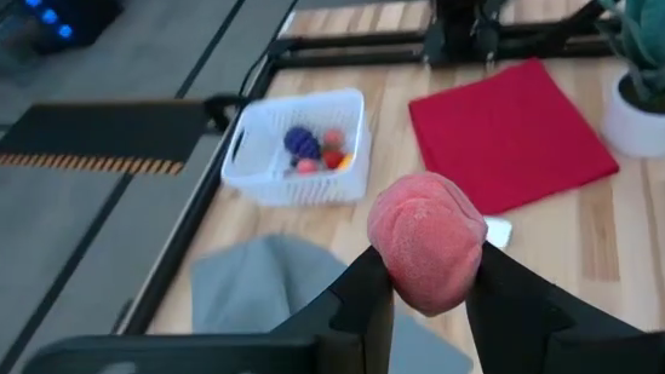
Please work out how wide the red cloth seen at x=509, y=141 is. No need to be exact.
=> Roughly 23 cm
